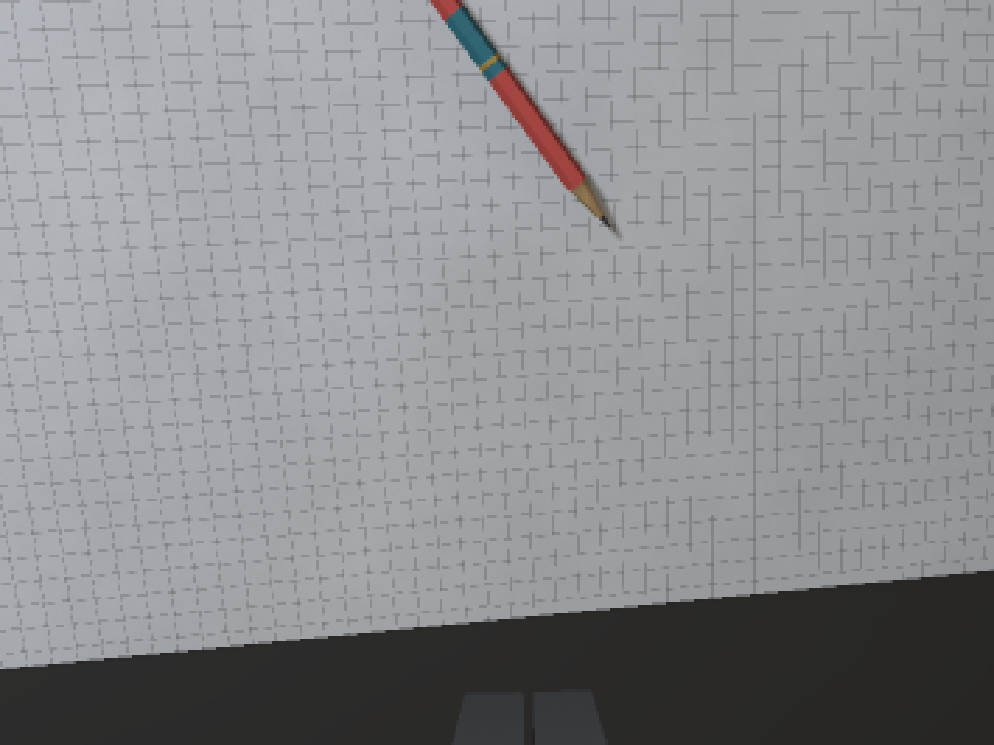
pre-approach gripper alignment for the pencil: 5 mm to the left / 4 mm up
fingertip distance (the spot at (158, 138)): 312 mm
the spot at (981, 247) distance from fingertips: 365 mm
